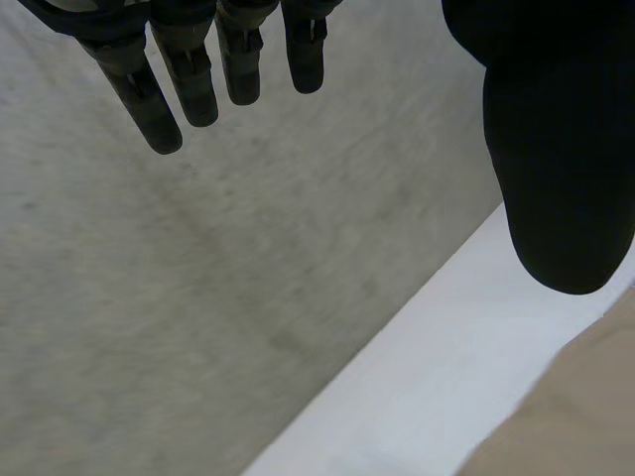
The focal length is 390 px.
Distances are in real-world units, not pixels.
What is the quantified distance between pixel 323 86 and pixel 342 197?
22.5cm

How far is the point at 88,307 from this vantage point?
1.760 ft

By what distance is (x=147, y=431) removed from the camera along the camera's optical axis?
53.6 centimetres

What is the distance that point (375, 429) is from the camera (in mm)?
443

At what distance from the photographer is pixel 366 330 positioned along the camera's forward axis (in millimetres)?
694

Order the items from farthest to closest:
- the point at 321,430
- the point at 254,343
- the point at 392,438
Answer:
the point at 254,343, the point at 321,430, the point at 392,438

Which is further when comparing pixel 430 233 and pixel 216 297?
pixel 430 233

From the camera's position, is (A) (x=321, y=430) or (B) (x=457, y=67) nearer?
(A) (x=321, y=430)

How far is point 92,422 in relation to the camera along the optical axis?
1.685 feet

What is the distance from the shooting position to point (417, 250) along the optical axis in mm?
771

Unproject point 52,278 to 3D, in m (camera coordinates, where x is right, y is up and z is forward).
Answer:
(-0.363, -0.050, 0.526)

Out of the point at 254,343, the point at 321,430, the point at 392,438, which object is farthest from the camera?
the point at 254,343

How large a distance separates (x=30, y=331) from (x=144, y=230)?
19.4 cm

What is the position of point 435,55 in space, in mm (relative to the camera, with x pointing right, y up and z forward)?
(268, 430, 891)

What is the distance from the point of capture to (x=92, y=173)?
57.0 cm

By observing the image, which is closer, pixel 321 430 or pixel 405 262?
pixel 321 430

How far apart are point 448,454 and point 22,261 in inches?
22.21

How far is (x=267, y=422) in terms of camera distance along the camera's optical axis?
60.0 centimetres

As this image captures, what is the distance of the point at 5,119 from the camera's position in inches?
21.21

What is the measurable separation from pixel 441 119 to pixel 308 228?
1.376 ft

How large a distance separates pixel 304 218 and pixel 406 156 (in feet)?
0.90

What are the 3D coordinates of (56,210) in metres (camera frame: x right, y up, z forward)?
(-0.369, 0.043, 0.543)

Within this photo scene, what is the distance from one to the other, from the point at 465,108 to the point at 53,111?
2.660 feet
